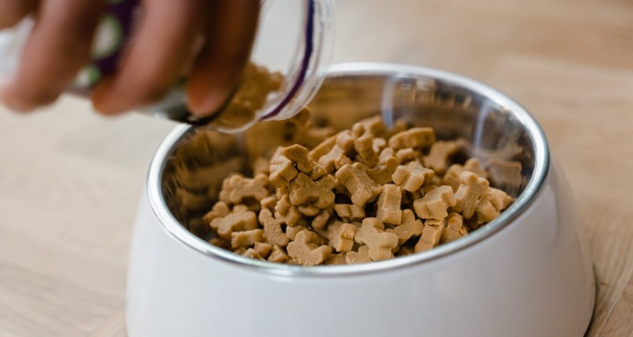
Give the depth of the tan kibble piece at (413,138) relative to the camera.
44.0 centimetres.
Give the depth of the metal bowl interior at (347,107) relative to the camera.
47.1 centimetres.
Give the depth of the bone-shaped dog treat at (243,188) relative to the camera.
43.2 centimetres.
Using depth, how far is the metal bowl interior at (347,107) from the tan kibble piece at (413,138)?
4.3 centimetres.
